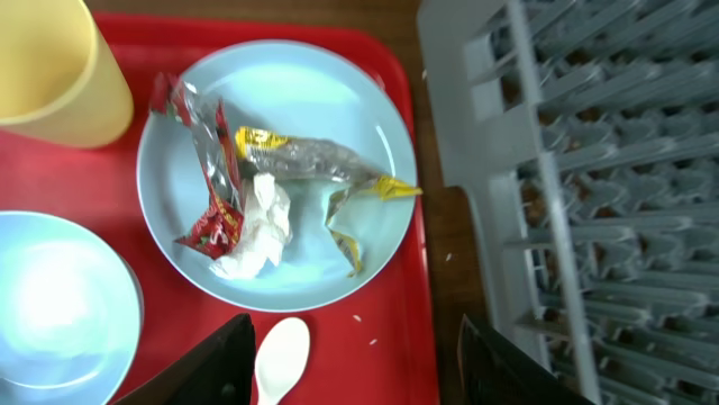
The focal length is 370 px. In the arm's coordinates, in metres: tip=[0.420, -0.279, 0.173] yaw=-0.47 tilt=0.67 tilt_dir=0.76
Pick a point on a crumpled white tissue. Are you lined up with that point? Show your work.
Crumpled white tissue: pixel (261, 225)
Spot straight below the gripper: (298, 290)
Error right in the picture ≈ -0.027 m
Error up in the picture ≈ 0.039 m
Picture right, in the arm's axes = (cos(yaw), sin(yaw)) = (cos(-0.47), sin(-0.47)) = (0.892, -0.453)
Picture up, in the arm's axes = (-sin(yaw), cos(yaw)) = (0.453, 0.892)
Move = error right × picture right + error up × picture up = -0.027 × (0.892, -0.453) + 0.039 × (0.453, 0.892) = (-0.006, 0.047) m
Goal = tip + move = (0.420, -0.279) + (-0.006, 0.047) = (0.414, -0.232) m
Distance to move = √((-0.006)² + 0.047²) = 0.047 m
Lined up (within 0.02 m)? 0.047 ≥ 0.02, so no
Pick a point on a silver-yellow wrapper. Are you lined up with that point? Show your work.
Silver-yellow wrapper: pixel (320, 163)
Spot straight below the gripper: (298, 290)
Error right in the picture ≈ 0.007 m
Error up in the picture ≈ 0.077 m
Picture right, in the arm's axes = (cos(yaw), sin(yaw)) = (cos(-0.47), sin(-0.47)) = (0.892, -0.453)
Picture up, in the arm's axes = (-sin(yaw), cos(yaw)) = (0.453, 0.892)
Move = error right × picture right + error up × picture up = 0.007 × (0.892, -0.453) + 0.077 × (0.453, 0.892) = (0.041, 0.066) m
Goal = tip + move = (0.420, -0.279) + (0.041, 0.066) = (0.461, -0.213) m
Distance to move = √(0.041² + 0.066²) = 0.078 m
Lined up (within 0.02 m)? 0.078 ≥ 0.02, so no
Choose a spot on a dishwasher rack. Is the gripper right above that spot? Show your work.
Dishwasher rack: pixel (584, 203)
Spot straight below the gripper: (298, 290)
Error right in the picture ≈ 0.245 m
Error up in the picture ≈ 0.072 m
Picture right, in the arm's axes = (cos(yaw), sin(yaw)) = (cos(-0.47), sin(-0.47)) = (0.892, -0.453)
Picture up, in the arm's axes = (-sin(yaw), cos(yaw)) = (0.453, 0.892)
Move = error right × picture right + error up × picture up = 0.245 × (0.892, -0.453) + 0.072 × (0.453, 0.892) = (0.251, -0.047) m
Goal = tip + move = (0.420, -0.279) + (0.251, -0.047) = (0.671, -0.326) m
Distance to move = √(0.251² + (-0.047)²) = 0.255 m
Lined up (within 0.02 m)? 0.255 ≥ 0.02, so no
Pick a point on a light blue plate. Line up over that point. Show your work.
Light blue plate: pixel (371, 124)
Spot straight below the gripper: (298, 290)
Error right in the picture ≈ 0.050 m
Error up in the picture ≈ 0.123 m
Picture right, in the arm's axes = (cos(yaw), sin(yaw)) = (cos(-0.47), sin(-0.47)) = (0.892, -0.453)
Picture up, in the arm's axes = (-sin(yaw), cos(yaw)) = (0.453, 0.892)
Move = error right × picture right + error up × picture up = 0.050 × (0.892, -0.453) + 0.123 × (0.453, 0.892) = (0.100, 0.087) m
Goal = tip + move = (0.420, -0.279) + (0.100, 0.087) = (0.520, -0.192) m
Distance to move = √(0.100² + 0.087²) = 0.133 m
Lined up already (within 0.02 m)? 0.133 ≥ 0.02, so no
